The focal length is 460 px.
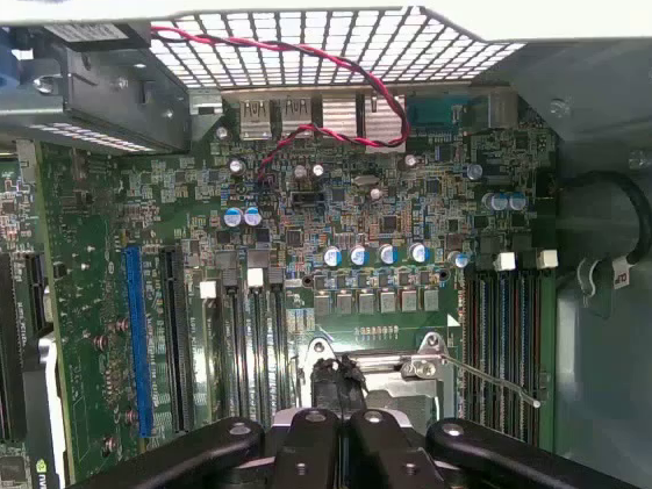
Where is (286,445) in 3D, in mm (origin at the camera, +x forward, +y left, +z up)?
(94, 8, -41)

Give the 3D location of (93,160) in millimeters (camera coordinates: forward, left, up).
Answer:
(214, 111, 40)

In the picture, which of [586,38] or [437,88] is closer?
[586,38]

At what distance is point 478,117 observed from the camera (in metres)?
0.23

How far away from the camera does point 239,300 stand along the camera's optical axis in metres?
0.24

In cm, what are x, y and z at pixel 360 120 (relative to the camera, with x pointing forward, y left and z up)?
(22.4, -1.7, 6.1)

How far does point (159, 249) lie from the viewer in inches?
9.23

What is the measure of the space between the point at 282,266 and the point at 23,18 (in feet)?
0.56

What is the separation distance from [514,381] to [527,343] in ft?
0.07

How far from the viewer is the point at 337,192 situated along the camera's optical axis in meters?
0.24

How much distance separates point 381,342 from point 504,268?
7.7 centimetres

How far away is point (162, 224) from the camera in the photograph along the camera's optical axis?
0.23 meters

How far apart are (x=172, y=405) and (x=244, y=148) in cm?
14.3

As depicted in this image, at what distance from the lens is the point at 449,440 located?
0.10 metres

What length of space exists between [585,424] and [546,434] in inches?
0.90

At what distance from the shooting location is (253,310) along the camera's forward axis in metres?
0.24

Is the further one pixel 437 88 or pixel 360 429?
pixel 437 88

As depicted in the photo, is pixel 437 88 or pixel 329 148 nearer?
pixel 437 88

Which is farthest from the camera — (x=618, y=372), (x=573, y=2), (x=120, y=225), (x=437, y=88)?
(x=618, y=372)

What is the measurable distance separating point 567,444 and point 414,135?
0.20m

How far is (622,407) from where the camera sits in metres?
0.26

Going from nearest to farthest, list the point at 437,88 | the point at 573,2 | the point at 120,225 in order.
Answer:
the point at 573,2 → the point at 437,88 → the point at 120,225

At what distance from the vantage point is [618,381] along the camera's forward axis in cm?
26.1
